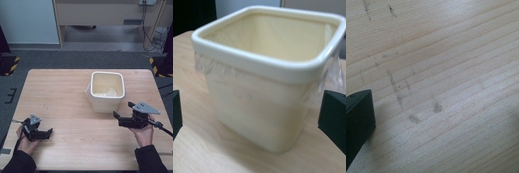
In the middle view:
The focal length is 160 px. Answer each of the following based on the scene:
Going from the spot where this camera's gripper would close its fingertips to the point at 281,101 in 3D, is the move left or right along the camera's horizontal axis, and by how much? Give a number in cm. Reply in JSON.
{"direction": "right", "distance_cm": 2.9}

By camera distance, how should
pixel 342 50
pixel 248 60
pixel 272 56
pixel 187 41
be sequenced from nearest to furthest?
pixel 248 60 < pixel 272 56 < pixel 187 41 < pixel 342 50

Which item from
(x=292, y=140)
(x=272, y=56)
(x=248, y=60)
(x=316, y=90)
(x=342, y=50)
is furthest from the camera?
(x=342, y=50)

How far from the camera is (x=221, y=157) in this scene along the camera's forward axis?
0.706ft

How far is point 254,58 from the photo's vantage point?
139 millimetres

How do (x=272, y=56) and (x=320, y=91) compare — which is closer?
(x=320, y=91)

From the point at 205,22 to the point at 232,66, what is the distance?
1530mm

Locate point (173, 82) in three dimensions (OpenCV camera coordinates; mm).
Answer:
(-205, -9, 349)

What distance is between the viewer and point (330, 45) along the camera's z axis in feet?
0.510

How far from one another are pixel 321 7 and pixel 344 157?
1.308 meters

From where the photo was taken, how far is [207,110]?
0.929ft

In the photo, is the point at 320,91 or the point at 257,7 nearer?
the point at 320,91

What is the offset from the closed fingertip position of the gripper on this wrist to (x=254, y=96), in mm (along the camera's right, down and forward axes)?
(2, 4, 58)

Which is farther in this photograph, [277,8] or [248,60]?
[277,8]

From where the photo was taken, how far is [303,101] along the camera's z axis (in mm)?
158

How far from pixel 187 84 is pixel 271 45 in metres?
0.207

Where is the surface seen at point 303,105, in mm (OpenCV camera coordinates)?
(43, 19, 164)

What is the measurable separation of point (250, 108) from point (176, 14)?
4.602 ft

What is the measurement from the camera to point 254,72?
5.73 inches

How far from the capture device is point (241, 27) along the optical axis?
26.5 cm

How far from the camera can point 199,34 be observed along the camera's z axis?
191 mm

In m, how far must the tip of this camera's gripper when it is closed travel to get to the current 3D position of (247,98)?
0.067

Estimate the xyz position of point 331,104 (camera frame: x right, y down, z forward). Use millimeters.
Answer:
(38, 10, 89)

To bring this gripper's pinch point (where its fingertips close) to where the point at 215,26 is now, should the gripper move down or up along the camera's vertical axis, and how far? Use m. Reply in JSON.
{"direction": "up", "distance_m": 0.092}

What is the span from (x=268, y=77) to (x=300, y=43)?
0.503 feet

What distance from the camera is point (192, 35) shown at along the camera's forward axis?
7.09 inches

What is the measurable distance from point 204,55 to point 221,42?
68 mm
